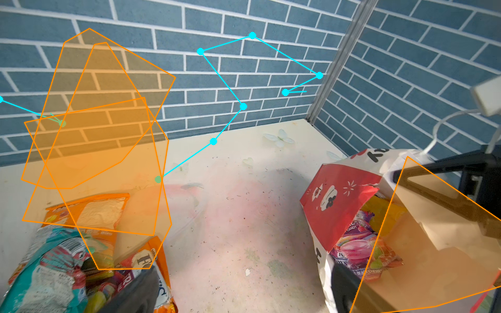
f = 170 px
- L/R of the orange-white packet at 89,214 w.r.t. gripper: Left
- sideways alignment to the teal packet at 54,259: 23 centimeters to the left
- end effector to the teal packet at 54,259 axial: 9 centimeters
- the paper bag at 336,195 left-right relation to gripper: Right
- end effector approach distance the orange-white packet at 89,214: 18 centimeters
